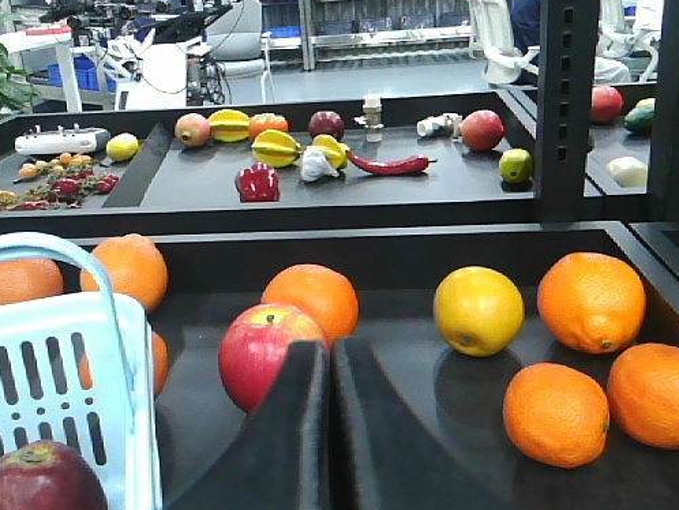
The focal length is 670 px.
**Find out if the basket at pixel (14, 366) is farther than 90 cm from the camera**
no

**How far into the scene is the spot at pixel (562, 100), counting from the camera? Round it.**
75 cm

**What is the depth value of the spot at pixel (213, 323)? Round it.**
76 cm

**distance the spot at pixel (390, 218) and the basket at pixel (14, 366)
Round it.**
53 cm

